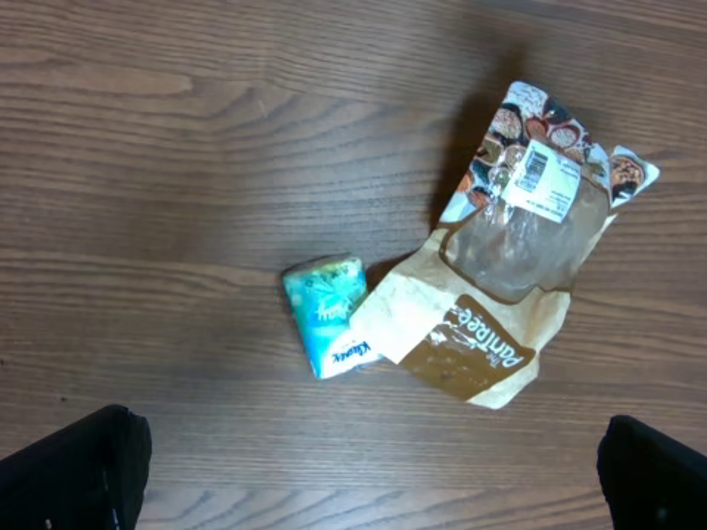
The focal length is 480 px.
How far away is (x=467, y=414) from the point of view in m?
0.366

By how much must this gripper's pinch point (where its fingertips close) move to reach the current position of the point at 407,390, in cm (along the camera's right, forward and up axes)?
(3.8, 26.2, -6.0)

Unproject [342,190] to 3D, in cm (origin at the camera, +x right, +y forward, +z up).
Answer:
(-0.7, 33.6, 5.2)

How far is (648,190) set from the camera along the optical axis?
369mm

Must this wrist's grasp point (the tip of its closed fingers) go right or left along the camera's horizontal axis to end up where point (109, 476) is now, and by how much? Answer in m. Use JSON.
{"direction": "left", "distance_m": 0.047}

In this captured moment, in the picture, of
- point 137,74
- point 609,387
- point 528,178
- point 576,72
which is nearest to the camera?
point 528,178

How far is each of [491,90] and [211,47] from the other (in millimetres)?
196

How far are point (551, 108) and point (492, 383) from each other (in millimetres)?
181

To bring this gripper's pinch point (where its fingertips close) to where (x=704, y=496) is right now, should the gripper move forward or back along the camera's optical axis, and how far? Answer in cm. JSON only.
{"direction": "back", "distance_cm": 2.9}

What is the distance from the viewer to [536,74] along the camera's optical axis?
0.348 m

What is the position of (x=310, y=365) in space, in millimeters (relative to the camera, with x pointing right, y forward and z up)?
(-31, 344, -72)

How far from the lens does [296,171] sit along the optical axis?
0.330 meters

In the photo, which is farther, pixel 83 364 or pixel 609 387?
pixel 609 387

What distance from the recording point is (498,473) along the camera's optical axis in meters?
0.375

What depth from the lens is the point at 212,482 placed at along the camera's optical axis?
13.51 inches

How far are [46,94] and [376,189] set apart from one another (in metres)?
0.218

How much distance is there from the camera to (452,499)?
37.1cm

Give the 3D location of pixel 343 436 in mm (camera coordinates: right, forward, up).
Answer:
(-7, 354, -127)

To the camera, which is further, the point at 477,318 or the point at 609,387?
the point at 609,387

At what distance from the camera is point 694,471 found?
0.225 feet

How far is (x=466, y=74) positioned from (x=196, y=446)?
0.327 meters

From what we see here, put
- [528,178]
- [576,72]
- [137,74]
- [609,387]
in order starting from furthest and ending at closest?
[609,387]
[576,72]
[137,74]
[528,178]

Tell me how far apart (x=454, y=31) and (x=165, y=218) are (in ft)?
0.782

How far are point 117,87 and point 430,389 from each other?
29.9cm

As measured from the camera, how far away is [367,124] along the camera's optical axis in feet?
1.095

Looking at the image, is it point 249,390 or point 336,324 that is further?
point 249,390

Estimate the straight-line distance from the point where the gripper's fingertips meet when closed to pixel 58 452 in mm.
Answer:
53
